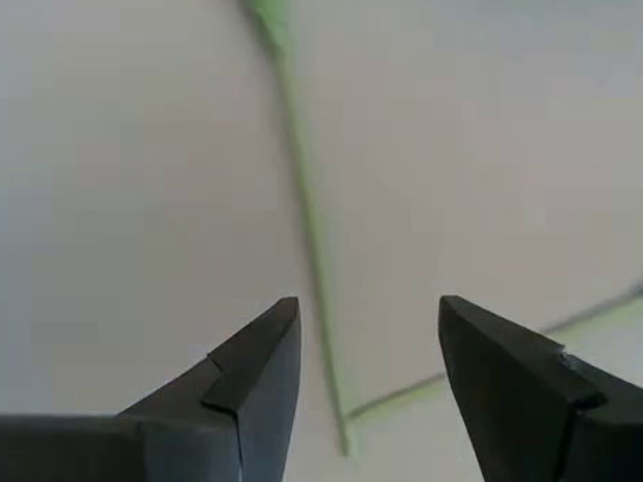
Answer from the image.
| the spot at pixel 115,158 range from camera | 6 inches |
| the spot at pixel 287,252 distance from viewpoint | 8 inches |
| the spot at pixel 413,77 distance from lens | 7 inches |
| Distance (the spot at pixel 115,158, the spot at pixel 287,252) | 3 inches |
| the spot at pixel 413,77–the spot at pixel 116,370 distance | 7 inches |
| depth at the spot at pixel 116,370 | 7 inches |
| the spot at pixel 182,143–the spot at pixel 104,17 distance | 2 inches |
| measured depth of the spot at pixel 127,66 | 6 inches |
